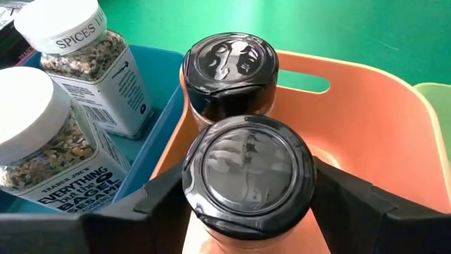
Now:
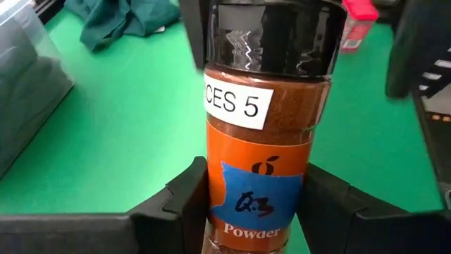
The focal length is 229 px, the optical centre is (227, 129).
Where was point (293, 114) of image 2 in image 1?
moved
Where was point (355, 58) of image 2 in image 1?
out of view
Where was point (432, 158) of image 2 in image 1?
out of view
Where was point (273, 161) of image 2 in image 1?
moved
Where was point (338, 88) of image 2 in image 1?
out of view
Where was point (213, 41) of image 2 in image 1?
moved
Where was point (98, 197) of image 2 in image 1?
[159, 15]
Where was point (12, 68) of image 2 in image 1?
out of view
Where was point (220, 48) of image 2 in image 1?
moved
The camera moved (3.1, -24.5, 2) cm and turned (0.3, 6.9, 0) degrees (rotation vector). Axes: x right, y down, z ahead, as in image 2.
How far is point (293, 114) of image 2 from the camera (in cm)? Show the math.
Match in image 1: it moved, so can't triangulate
Depth ≈ 6.8 cm
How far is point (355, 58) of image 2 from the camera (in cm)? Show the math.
Match in image 1: out of view, so can't triangulate
Depth ≈ 46.1 cm
